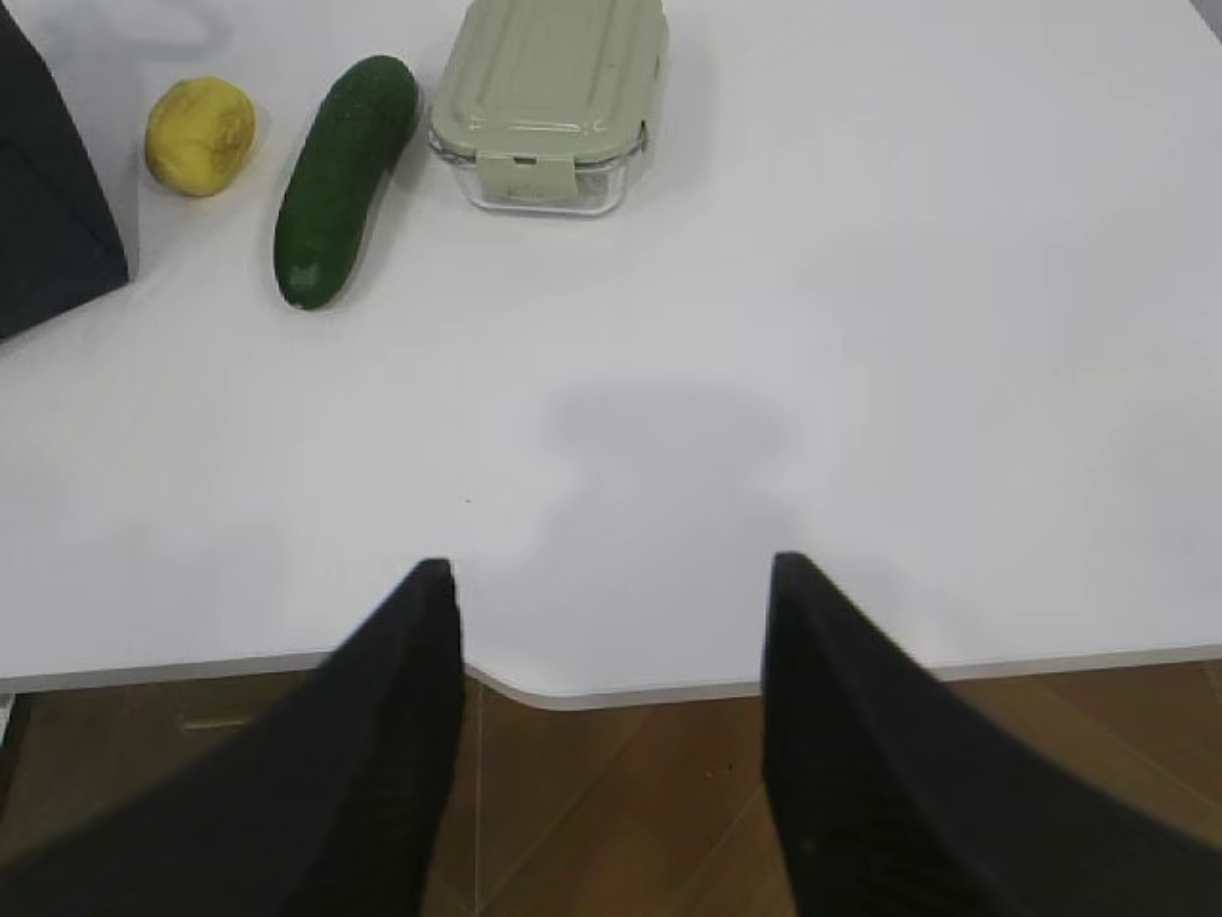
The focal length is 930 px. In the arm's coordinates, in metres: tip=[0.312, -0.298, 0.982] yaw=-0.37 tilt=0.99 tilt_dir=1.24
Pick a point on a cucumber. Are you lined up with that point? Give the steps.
Cucumber: pixel (344, 178)
Spot straight below the gripper: (630, 862)
Error right in the picture ≈ -0.130 m
Error up in the picture ≈ 0.300 m
Picture right, in the arm's axes = (cos(yaw), sin(yaw)) = (cos(-0.37), sin(-0.37)) = (0.932, -0.362)
Picture up, in the arm's axes = (-sin(yaw), cos(yaw)) = (0.362, 0.932)
Move = error right · picture right + error up · picture up = -0.130 · (0.932, -0.362) + 0.300 · (0.362, 0.932) = (-0.013, 0.327) m
New position = tip + move = (0.312, -0.298) + (-0.013, 0.327) = (0.299, 0.029) m
Length of the move = √((-0.013)² + 0.327²) = 0.327 m
Lined up (within 0.02 m)? 0.327 ≥ 0.02, so no
